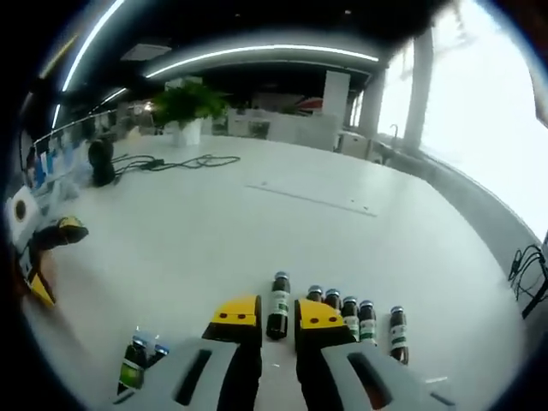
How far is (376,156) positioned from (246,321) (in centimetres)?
237.3

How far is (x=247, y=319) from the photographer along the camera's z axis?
7.3 centimetres

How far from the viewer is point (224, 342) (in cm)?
5.4

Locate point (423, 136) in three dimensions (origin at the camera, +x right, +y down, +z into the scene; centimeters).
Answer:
(149.8, -79.4, 137.6)

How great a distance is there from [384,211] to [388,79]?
154.70 inches

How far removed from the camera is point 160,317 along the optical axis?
12.2 cm

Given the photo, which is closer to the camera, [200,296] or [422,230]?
[200,296]

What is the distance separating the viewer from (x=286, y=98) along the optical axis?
4.352m

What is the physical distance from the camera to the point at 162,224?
243 millimetres

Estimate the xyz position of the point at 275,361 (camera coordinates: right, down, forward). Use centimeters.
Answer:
(-0.6, 12.3, 11.0)

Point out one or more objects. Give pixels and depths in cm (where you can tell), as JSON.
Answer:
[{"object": "black cable", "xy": [175, 162]}, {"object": "medicine bottle", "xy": [276, 305], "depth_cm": 14.5}, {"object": "green plant", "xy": [183, 104], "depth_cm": 54.5}, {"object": "counter", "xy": [213, 232], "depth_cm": 24.7}]

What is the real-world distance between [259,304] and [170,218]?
24.3 centimetres

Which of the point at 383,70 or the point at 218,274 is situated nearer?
the point at 218,274

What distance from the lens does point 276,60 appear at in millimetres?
3443

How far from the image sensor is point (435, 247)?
263 millimetres

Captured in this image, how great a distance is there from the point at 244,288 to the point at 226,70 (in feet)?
19.021

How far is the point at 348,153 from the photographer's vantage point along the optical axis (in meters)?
2.464

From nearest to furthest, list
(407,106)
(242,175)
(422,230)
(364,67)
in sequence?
(422,230) → (242,175) → (407,106) → (364,67)
